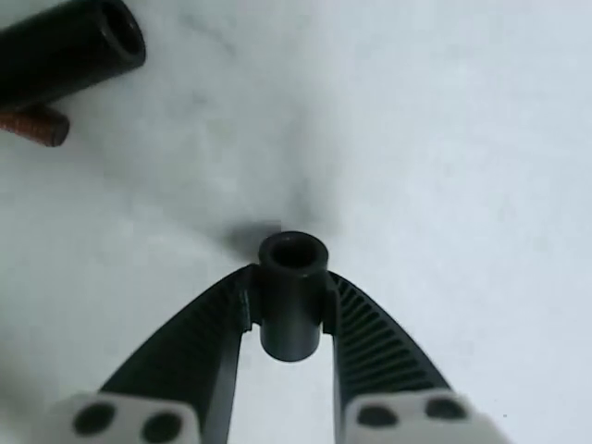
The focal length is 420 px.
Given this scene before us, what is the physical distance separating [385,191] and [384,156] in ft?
0.034

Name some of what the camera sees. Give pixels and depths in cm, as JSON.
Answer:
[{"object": "copper bolt", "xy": [38, 125], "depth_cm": 10.6}, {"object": "short black sleeve", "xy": [294, 299], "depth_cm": 11.0}]

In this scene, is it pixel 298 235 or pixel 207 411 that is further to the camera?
pixel 298 235

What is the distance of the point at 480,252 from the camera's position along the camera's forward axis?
0.123m

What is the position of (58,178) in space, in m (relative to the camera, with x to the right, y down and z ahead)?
(-0.071, -0.012, 0.121)

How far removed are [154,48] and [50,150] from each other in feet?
0.142

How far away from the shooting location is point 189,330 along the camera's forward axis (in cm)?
9.9

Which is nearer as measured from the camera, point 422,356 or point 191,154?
point 422,356

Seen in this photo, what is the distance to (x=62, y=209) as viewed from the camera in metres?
0.126

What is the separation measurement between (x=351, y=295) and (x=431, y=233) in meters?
0.030

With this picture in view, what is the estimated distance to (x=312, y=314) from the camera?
0.116 m

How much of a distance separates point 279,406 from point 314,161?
0.332ft

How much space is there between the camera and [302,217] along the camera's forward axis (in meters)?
0.122

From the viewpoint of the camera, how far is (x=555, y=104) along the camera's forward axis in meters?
0.102

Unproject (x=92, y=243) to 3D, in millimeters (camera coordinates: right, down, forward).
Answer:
(-66, 7, 131)

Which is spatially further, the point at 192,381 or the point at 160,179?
the point at 160,179

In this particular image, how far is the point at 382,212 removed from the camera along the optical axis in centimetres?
11.9

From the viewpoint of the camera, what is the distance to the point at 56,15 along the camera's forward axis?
0.294ft
